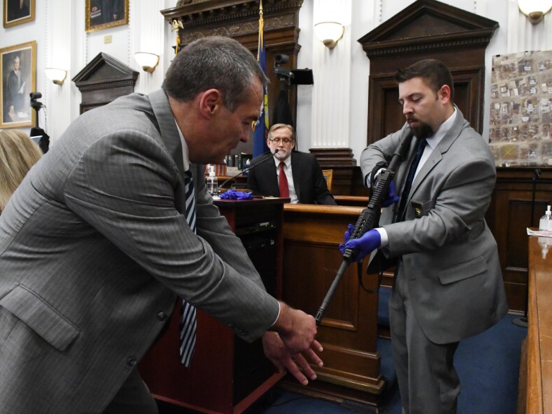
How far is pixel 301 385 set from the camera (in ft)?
7.86

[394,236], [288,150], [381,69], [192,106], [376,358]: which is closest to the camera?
[192,106]

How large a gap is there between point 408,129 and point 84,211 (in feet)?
4.68

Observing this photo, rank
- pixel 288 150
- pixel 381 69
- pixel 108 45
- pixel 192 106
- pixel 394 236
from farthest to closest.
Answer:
pixel 108 45
pixel 381 69
pixel 288 150
pixel 394 236
pixel 192 106

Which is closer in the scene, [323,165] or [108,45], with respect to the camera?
[323,165]

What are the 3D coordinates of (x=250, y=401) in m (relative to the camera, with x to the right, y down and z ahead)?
(-0.12, 0.91, 2.04)

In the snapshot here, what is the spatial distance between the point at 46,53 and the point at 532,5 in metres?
7.58

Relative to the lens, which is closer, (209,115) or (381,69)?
(209,115)

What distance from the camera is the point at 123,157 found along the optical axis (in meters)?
0.89

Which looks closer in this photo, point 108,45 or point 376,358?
point 376,358

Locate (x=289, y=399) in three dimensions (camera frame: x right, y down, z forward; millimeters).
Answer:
(72, 1023, 2323)

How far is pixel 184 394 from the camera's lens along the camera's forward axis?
204 cm

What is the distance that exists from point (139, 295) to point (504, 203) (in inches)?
155

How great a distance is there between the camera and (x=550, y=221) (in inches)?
124

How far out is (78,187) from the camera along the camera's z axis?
903mm

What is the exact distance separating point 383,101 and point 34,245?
184 inches

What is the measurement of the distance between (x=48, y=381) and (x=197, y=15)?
6.15 metres

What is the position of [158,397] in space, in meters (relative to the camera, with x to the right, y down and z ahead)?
(-0.56, 0.91, 2.10)

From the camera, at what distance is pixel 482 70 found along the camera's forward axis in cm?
446

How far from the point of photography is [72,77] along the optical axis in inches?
299

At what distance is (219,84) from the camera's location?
1.02m

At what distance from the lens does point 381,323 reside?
10.4ft

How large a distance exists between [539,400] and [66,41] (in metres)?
8.57
